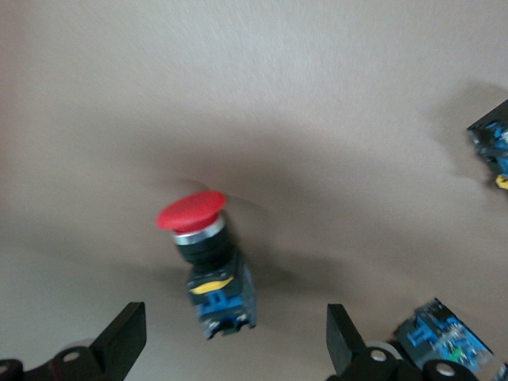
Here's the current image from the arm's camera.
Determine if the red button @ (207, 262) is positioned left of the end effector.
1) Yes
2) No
1) Yes
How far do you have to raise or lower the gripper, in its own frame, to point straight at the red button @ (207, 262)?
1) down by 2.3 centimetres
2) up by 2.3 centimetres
2) up by 2.3 centimetres
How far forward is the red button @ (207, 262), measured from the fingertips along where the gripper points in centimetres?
0.9 centimetres.
